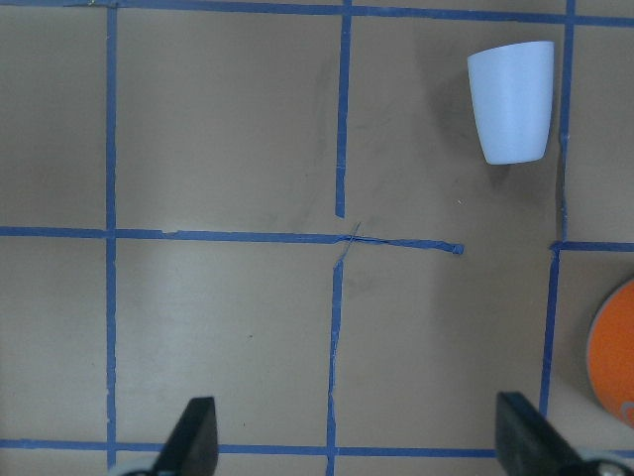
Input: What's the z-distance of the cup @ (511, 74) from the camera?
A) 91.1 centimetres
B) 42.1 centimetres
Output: B
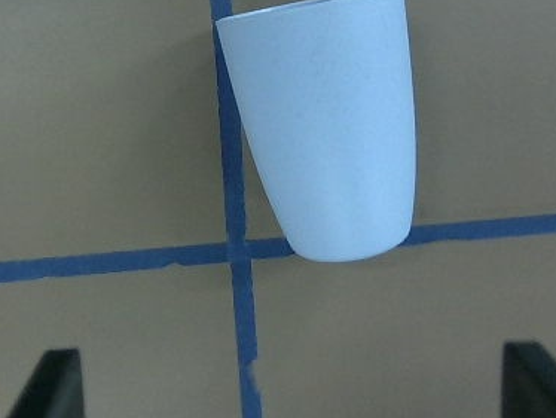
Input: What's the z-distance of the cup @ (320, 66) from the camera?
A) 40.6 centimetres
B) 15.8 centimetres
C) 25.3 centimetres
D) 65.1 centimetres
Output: C
